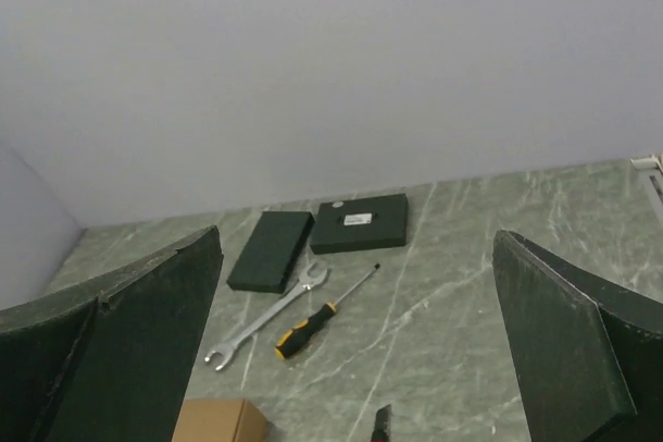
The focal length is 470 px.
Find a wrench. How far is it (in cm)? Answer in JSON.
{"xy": [310, 282], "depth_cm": 75.2}
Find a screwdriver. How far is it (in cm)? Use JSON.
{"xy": [300, 334], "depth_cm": 66.3}
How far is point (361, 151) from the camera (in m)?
0.832
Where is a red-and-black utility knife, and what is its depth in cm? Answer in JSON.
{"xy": [384, 415], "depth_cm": 57.4}
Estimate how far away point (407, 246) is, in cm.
76.1
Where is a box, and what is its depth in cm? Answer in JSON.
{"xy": [214, 420], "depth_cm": 56.0}
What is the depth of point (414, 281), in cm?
71.0
